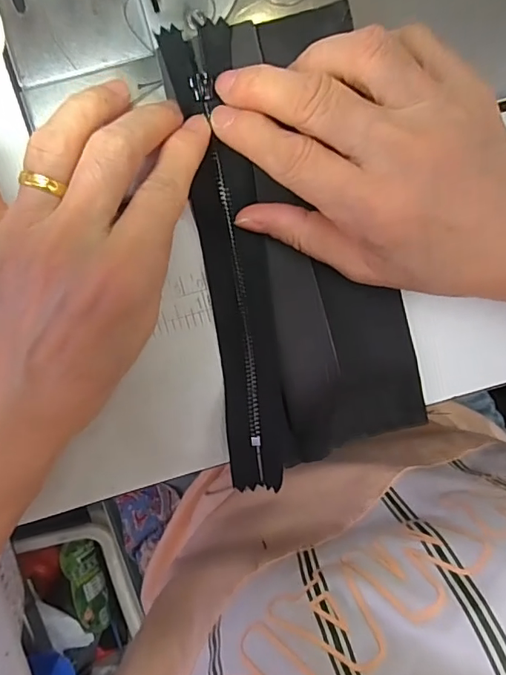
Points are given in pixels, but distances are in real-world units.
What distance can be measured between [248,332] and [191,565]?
6.39 inches

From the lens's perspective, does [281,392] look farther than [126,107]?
Yes

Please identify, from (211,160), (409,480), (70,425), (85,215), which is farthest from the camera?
(409,480)

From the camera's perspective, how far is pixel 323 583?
0.654 feet

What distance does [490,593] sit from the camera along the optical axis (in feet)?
0.59

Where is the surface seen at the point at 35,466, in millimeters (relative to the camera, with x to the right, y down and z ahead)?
(-83, 49, 180)

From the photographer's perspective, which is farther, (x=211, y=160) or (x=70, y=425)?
(x=211, y=160)

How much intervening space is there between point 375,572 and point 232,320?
0.12m

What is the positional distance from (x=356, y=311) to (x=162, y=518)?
283 mm

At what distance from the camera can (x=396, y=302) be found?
0.731 ft

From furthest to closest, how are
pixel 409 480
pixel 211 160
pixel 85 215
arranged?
pixel 409 480 > pixel 211 160 > pixel 85 215

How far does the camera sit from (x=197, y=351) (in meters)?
0.22

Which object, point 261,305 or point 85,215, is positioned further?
point 261,305

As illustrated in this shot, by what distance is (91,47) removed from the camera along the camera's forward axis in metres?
0.19

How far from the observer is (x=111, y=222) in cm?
16.5

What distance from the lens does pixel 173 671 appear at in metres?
0.22

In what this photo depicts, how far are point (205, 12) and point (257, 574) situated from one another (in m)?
0.24

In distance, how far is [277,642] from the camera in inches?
7.05

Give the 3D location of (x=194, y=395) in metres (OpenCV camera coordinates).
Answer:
(-0.027, 0.027, 0.221)

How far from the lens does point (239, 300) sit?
0.21 m

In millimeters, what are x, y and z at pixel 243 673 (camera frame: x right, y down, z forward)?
(-4, 125, 179)

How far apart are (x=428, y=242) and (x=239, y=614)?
0.17 metres
